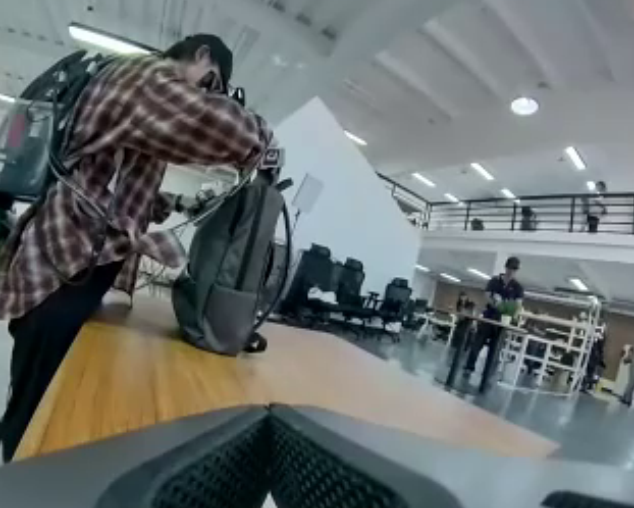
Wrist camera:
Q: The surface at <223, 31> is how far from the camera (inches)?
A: 93.9 inches
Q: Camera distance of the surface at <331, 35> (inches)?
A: 91.8 inches
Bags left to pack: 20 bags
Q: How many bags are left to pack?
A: There are 20 bags left to pack.
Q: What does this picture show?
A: A person in a cap and plaid shirt leans over a wooden table with a dark backpack on it, in a large indoor space with office chairs and other people in the background.
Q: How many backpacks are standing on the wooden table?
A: There is one backpack standing on the table.
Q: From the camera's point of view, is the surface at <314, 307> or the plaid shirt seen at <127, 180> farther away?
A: the surface at <314, 307>
